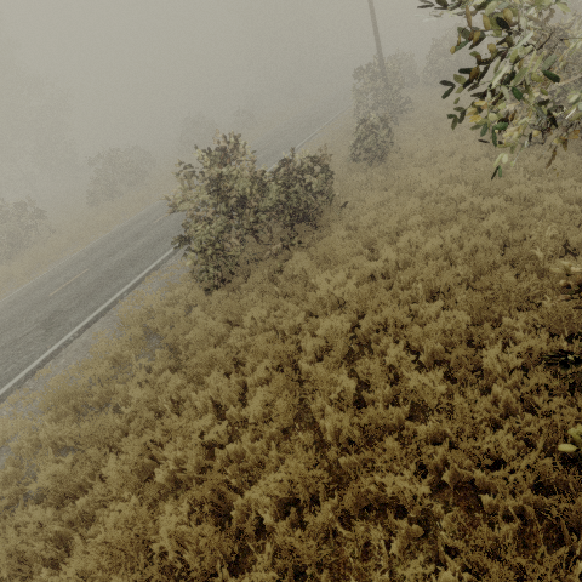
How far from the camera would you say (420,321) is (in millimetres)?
6828

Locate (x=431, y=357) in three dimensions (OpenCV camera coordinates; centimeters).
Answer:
(227, 106, 613)

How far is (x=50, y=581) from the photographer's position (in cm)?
516

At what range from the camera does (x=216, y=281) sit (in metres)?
9.97

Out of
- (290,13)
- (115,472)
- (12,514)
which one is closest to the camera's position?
(115,472)

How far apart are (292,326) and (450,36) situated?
29376mm

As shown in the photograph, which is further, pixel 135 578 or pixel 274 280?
pixel 274 280

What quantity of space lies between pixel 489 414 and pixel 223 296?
23.0 feet

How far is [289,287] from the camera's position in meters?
8.90

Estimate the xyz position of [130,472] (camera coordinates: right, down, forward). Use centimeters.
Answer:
(-245, 279, 639)

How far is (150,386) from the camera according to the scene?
8.12 metres

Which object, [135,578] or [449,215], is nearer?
[135,578]

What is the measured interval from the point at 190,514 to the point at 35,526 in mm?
2450

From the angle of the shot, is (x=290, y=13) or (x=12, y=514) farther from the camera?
(x=290, y=13)

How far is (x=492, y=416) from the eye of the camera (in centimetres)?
487

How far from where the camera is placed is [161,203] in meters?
22.8

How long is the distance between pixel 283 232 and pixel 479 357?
28.2ft

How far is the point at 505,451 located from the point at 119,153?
34.3 m

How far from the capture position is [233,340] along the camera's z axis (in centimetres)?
843

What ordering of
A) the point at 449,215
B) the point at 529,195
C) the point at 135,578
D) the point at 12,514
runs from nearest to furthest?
the point at 135,578 → the point at 12,514 → the point at 529,195 → the point at 449,215

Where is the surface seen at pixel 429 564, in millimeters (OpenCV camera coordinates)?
(1342, 2608, 3730)

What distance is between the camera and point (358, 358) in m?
6.95
